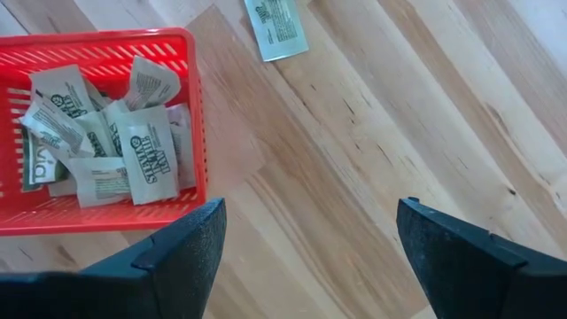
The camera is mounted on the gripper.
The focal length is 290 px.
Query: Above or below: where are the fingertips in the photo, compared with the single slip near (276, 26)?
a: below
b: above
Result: a
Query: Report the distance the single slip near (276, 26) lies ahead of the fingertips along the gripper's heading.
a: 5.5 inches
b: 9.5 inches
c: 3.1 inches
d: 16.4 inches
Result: a
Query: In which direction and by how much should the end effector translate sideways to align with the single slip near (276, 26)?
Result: Left 0.7 inches
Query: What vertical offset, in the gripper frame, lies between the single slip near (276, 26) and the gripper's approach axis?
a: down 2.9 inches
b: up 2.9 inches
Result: b
